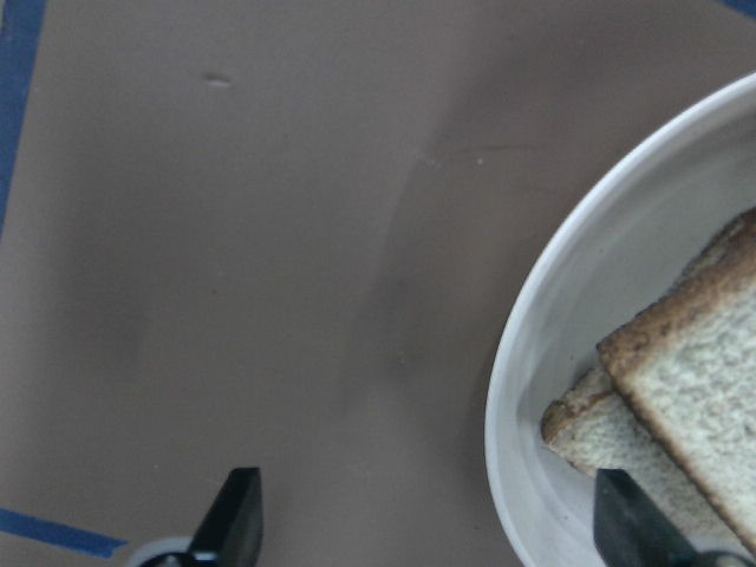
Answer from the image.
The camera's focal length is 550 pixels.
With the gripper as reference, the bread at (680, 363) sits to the right.
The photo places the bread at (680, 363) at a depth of 14.3 cm.
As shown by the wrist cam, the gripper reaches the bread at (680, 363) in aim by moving up.
